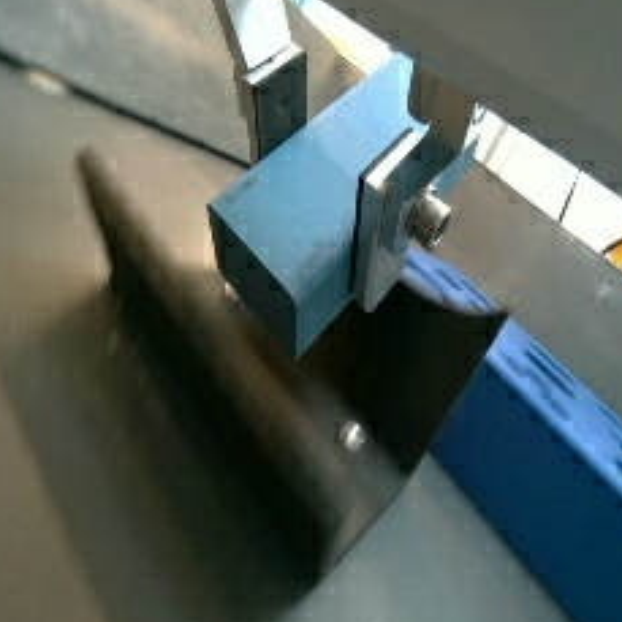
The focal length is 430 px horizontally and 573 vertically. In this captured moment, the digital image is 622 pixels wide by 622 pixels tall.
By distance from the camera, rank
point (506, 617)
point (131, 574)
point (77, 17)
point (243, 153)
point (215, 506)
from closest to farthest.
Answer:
1. point (131, 574)
2. point (215, 506)
3. point (506, 617)
4. point (77, 17)
5. point (243, 153)

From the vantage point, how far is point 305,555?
12.1 centimetres

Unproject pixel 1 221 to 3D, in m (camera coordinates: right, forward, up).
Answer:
(-0.115, 0.154, 0.025)

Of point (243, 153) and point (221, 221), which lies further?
point (243, 153)

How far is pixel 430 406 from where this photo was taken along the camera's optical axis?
177 mm

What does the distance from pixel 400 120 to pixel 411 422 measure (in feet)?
0.30

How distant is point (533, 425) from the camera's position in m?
0.20

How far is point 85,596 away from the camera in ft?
0.28

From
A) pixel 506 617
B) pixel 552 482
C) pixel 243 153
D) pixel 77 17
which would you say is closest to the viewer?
pixel 506 617

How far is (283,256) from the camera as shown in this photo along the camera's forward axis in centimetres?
11.9

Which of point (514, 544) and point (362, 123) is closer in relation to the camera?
point (362, 123)

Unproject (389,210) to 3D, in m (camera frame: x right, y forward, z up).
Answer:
(0.020, 0.106, 0.019)

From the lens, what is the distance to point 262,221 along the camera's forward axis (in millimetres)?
124

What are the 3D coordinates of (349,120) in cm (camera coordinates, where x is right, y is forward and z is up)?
(1.3, 14.1, 4.8)

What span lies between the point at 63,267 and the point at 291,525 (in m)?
0.11

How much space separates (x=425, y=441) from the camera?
17.8 centimetres

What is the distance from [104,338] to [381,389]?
112mm

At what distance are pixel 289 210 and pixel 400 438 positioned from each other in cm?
9.7

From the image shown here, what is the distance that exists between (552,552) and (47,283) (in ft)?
0.76

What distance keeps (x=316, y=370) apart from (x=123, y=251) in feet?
0.33

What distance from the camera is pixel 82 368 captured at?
0.13 m

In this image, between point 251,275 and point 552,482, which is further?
point 552,482

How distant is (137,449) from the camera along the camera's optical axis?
0.389 ft
